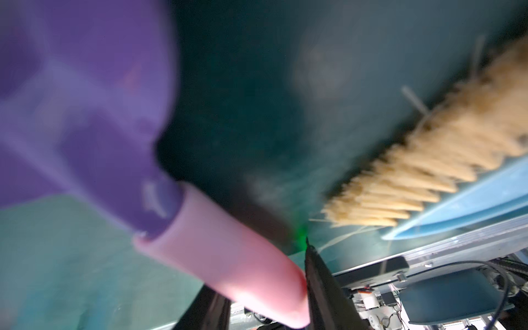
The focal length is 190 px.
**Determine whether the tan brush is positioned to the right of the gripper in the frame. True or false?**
True

